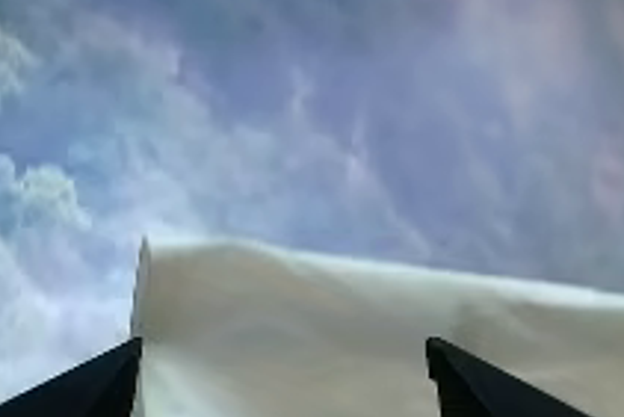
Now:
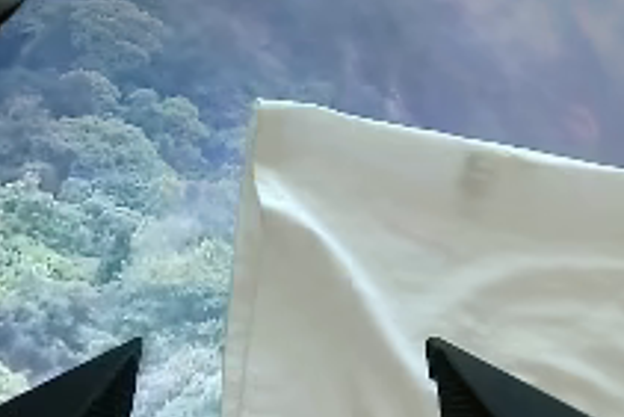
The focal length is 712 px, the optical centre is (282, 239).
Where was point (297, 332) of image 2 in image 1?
out of view
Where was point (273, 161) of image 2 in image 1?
[174, 332]
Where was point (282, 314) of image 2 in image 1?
out of view
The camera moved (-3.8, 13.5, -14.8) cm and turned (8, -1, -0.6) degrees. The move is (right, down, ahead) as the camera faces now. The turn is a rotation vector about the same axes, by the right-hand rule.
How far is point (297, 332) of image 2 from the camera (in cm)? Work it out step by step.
In image 1: out of view, so can't triangulate
Depth by eye ≈ 42.1 cm
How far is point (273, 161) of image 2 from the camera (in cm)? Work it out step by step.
In image 1: (174, 332)
Lens distortion: small
Corrected for the turn = (174, 332) rotated by (-8, 1, 0.6) degrees = (182, 434)
Parallax in y = 434 − 161 = 273 px
Pixels from centre = 434 − 239 = 195 px
Depth = (focal length × move down − pixels from centre × move ahead) / parallax = (712 × 13.5 − 195 × (-14.8)) / 273 = (9612 − (-2886)) / 273 = 12498 / 273 = 45.8 cm
